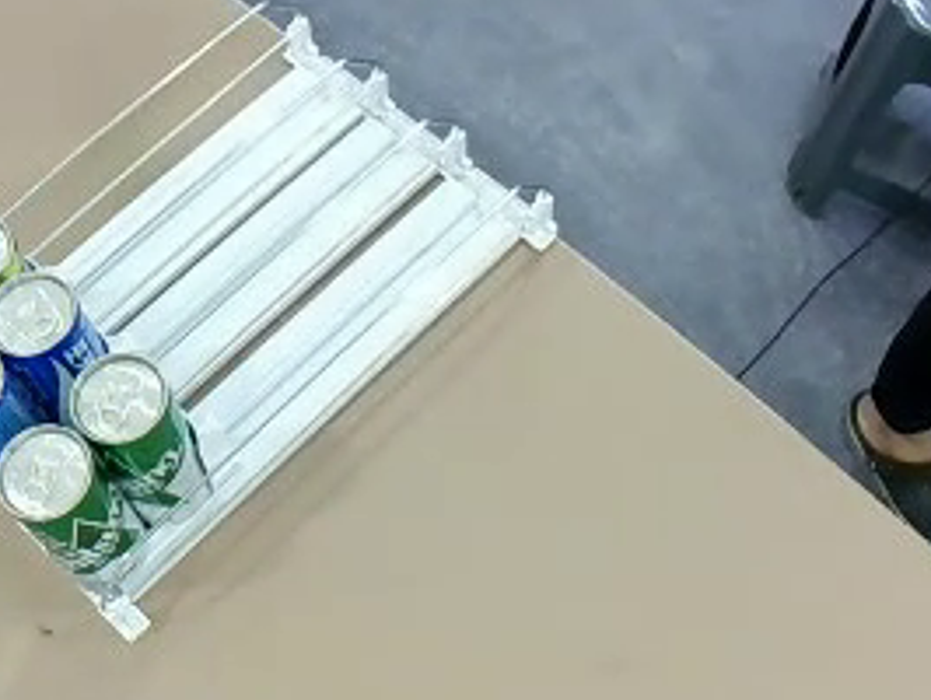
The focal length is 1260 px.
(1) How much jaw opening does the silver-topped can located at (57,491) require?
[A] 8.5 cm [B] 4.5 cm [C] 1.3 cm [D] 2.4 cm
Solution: B
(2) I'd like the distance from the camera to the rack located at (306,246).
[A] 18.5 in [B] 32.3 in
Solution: B
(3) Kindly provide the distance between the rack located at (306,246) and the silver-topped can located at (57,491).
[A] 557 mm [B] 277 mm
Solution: B
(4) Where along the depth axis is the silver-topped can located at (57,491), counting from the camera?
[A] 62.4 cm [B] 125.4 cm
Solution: A
